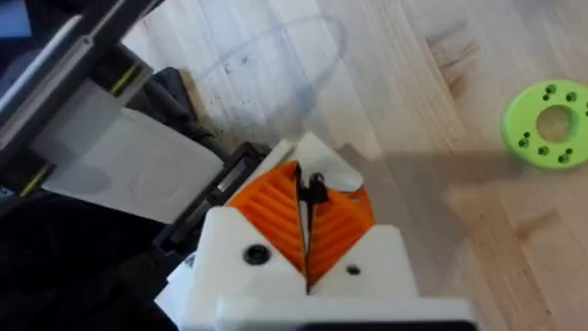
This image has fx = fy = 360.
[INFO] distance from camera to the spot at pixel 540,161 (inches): 13.8
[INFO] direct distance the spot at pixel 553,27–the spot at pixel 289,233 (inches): 14.8
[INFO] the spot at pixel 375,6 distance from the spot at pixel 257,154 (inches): 10.2
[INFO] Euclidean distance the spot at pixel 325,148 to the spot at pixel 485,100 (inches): 9.2
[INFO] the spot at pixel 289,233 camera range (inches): 6.2
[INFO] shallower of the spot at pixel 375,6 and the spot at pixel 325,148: spot at pixel 325,148
